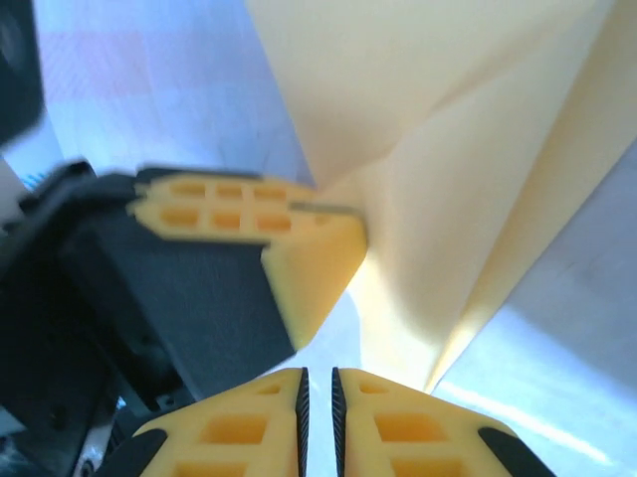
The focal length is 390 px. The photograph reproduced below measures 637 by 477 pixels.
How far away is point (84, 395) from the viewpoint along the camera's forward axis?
9.5 cm

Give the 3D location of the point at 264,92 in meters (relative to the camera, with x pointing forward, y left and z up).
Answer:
(0.140, 0.018, 0.053)

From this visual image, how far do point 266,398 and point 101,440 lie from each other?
0.061 m

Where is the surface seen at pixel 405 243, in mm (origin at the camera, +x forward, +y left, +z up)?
(114, -27, -1)

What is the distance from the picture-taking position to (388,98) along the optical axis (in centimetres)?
10.2

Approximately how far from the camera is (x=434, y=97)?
0.301ft

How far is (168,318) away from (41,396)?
29 millimetres

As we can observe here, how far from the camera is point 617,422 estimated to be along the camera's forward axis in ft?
0.278

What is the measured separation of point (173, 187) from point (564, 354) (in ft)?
0.362

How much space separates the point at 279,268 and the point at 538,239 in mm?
58

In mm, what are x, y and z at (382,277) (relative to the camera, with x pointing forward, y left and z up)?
(126, -22, -12)

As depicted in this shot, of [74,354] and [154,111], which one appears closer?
[74,354]

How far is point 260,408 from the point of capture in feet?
0.225

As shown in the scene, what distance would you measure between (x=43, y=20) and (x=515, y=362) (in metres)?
0.447

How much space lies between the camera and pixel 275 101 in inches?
5.41

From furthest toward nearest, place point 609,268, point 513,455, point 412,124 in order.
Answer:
point 412,124 → point 609,268 → point 513,455

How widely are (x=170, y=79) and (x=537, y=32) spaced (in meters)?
0.171

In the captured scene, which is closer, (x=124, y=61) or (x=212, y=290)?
(x=212, y=290)

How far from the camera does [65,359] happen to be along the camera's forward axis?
9.1 cm

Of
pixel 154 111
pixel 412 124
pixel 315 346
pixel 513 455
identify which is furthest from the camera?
pixel 154 111

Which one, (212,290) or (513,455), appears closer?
(513,455)

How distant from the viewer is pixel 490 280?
0.097 meters

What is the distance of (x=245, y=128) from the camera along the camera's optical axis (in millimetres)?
157
